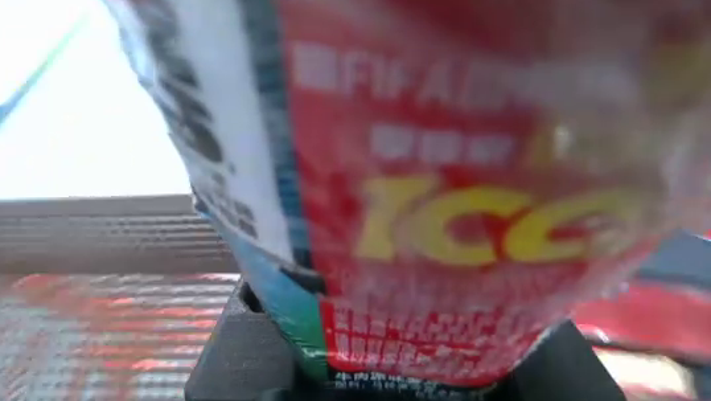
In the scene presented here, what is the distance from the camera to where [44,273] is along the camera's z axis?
39.2 cm

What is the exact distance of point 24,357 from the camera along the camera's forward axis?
0.354 m

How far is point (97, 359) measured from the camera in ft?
1.145

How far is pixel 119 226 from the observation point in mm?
350

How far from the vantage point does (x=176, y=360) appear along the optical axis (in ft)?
1.103

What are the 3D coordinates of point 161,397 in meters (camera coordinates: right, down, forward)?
(-0.150, 0.153, 0.326)

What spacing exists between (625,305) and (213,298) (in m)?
0.297

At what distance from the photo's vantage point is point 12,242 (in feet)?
1.188

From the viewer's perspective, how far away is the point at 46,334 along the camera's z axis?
36.4 cm

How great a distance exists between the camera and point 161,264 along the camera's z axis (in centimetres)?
37.4

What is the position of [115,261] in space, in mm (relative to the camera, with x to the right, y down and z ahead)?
(-214, 54, 376)

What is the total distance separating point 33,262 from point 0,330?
6.3cm

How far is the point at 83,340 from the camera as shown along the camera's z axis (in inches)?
14.11

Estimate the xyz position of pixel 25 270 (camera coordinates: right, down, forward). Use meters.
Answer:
(-0.307, 0.065, 0.388)
